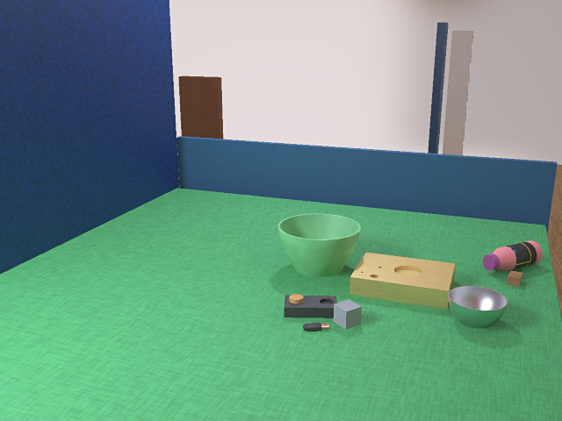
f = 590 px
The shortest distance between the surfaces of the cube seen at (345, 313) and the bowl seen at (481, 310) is 140 mm.
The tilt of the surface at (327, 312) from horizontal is 88 degrees.
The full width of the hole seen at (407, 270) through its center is 48 mm.
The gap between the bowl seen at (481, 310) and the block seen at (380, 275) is 7 mm.
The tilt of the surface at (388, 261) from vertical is 90 degrees.
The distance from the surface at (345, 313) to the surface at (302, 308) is 75 mm.
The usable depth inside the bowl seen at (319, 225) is 77 mm.
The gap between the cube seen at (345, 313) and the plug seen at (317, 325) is 17 mm.
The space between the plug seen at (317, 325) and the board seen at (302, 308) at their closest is 28 mm.
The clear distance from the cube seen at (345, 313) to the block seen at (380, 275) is 82 mm.
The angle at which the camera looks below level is 17 degrees.
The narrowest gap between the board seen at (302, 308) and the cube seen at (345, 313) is 5 mm.
